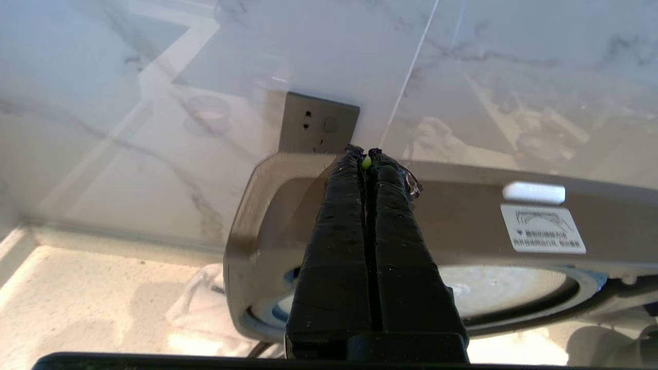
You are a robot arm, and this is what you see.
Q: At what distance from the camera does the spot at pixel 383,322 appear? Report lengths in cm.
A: 7
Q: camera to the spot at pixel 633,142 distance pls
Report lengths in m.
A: 0.44
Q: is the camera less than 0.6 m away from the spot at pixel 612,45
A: yes
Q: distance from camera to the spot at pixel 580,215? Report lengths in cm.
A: 16
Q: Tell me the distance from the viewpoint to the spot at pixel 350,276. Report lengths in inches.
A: 3
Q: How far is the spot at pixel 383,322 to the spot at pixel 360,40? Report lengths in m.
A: 0.34
